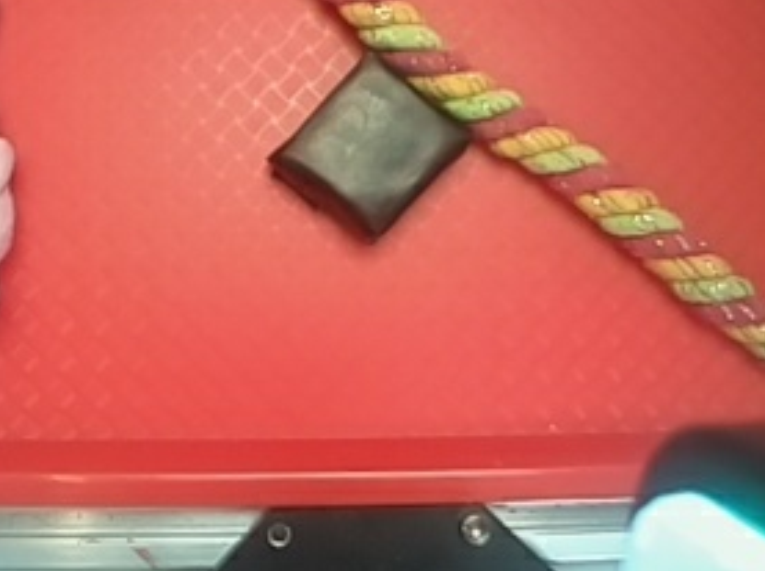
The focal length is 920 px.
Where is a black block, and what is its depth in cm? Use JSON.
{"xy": [365, 147], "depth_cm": 28.6}
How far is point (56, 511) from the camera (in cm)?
30.2
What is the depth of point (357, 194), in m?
0.285
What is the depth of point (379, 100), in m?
0.287
